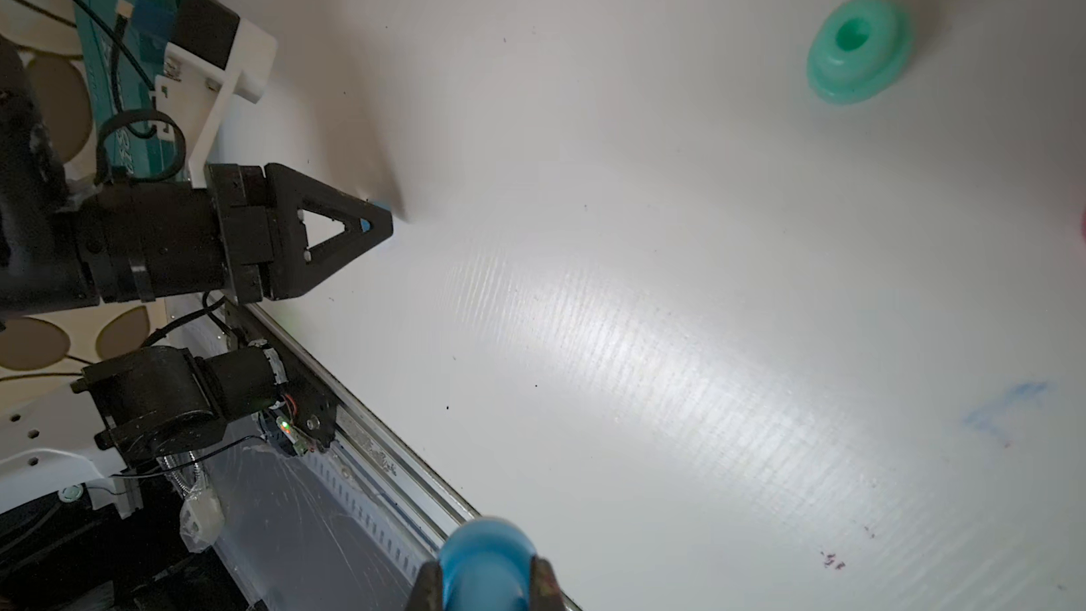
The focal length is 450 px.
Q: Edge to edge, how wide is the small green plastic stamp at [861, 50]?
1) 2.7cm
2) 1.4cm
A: 1)
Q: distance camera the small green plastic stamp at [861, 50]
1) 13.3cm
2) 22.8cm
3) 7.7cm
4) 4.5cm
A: 1)
